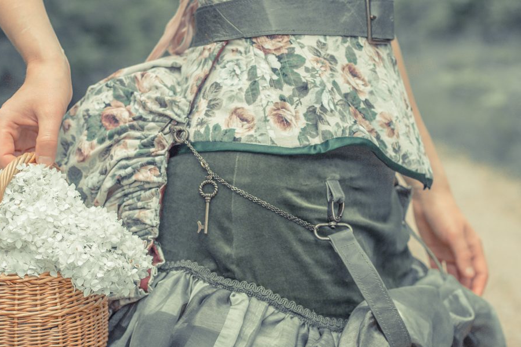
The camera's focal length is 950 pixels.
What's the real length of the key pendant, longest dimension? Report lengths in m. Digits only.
0.08
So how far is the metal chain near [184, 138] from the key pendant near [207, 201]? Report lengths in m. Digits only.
0.10
